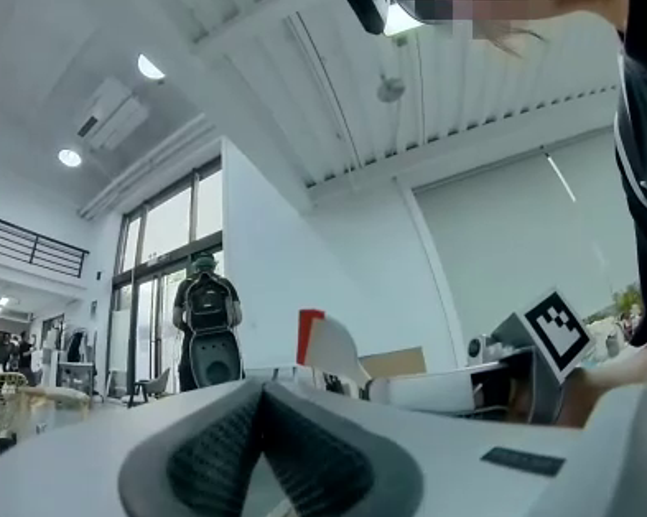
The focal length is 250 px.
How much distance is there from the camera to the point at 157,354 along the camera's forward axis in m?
3.32

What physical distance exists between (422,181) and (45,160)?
24.864ft

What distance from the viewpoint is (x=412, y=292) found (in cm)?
234.1

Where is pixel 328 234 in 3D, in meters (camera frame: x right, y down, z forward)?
(0.058, -0.263, 2.748)

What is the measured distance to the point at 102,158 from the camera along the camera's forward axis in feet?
12.86

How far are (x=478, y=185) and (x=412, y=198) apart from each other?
78.9cm

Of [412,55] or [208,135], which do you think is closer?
[412,55]

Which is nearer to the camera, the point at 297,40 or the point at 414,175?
the point at 297,40

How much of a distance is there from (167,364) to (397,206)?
12.954ft

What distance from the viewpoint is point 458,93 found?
1969 millimetres

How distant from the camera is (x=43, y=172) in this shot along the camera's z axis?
3.29 metres

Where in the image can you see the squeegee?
(323, 346)

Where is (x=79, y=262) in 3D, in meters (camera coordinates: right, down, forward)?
(-5.972, 0.144, 4.288)

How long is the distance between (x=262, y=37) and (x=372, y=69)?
2.795ft

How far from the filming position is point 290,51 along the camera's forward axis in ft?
4.50

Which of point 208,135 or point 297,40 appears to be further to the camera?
point 208,135

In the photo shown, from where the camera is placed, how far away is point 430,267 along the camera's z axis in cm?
235.1

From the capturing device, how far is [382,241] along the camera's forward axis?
100.94 inches
